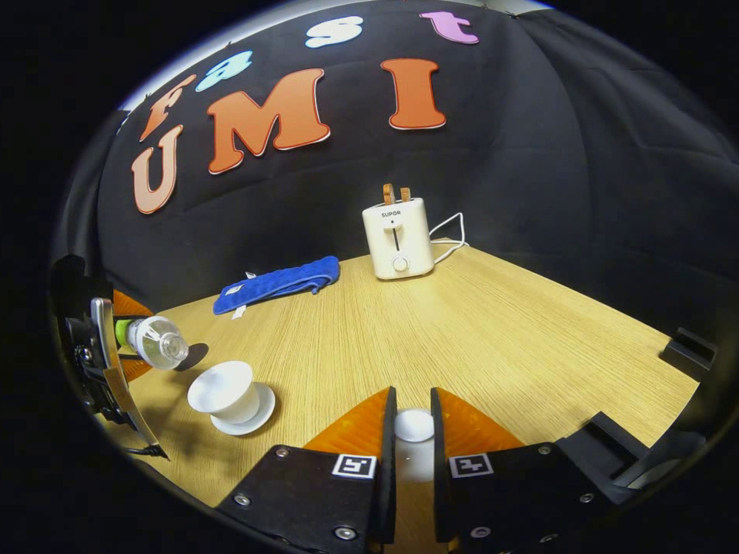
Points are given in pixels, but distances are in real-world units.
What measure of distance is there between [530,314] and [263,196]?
710 mm

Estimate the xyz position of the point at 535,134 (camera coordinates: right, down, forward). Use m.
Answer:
(0.455, -0.486, 0.479)

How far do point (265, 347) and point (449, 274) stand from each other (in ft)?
1.220

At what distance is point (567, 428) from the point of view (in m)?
0.099

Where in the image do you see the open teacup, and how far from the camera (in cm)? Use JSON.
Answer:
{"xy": [225, 392], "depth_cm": 18.6}

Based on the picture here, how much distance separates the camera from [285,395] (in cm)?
22.5

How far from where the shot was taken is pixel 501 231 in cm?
68.3

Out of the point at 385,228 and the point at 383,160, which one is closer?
the point at 385,228

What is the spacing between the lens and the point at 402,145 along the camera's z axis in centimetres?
60.9

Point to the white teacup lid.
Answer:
(414, 425)

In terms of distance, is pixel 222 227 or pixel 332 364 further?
pixel 222 227

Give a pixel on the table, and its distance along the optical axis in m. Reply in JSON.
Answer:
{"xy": [500, 331], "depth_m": 0.249}

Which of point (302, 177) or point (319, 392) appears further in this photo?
point (302, 177)

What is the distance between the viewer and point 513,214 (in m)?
0.635

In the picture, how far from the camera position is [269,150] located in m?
0.573

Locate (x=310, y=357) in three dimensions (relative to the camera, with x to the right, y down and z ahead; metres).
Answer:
(-0.078, 0.114, 0.293)

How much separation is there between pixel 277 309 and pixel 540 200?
759 millimetres

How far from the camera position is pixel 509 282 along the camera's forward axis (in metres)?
0.368

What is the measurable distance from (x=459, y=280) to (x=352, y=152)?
0.490 m

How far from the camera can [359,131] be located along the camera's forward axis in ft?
1.904
